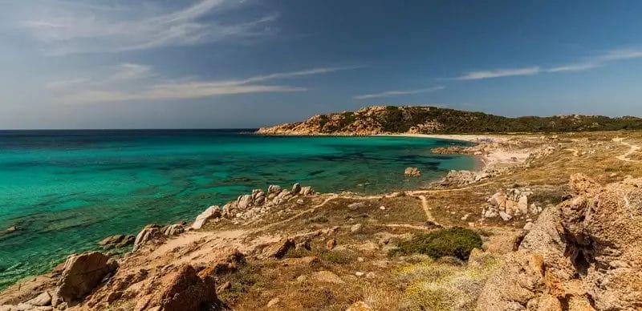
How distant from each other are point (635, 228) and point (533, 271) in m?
1.96

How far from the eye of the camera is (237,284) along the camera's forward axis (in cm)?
1268

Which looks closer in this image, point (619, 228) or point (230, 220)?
point (619, 228)

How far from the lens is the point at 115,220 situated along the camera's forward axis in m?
32.2

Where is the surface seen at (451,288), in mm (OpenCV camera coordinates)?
(3959, 4032, 9586)

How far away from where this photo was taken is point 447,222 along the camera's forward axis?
78.1 ft

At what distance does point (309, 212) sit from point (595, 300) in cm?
2613

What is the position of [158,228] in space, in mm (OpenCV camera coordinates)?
(-14274, 6450, 27734)

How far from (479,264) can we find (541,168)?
129 ft

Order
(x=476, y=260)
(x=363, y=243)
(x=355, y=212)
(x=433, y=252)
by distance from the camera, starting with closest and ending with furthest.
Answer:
1. (x=476, y=260)
2. (x=433, y=252)
3. (x=363, y=243)
4. (x=355, y=212)

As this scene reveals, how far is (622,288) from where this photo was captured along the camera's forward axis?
548 cm

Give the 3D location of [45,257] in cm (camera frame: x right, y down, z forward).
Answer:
(-2024, 751, 2319)

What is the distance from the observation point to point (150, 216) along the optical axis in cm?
3384

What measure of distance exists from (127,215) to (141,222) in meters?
3.64

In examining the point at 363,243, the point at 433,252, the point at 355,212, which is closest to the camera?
the point at 433,252

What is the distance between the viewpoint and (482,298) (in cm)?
766

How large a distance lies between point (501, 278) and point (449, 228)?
1435 cm

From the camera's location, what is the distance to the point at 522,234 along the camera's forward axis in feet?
35.1

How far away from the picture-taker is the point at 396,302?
9117 millimetres

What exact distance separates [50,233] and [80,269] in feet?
50.2

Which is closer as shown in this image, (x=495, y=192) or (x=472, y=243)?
(x=472, y=243)

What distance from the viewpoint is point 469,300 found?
8539mm

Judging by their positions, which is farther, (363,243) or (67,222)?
(67,222)
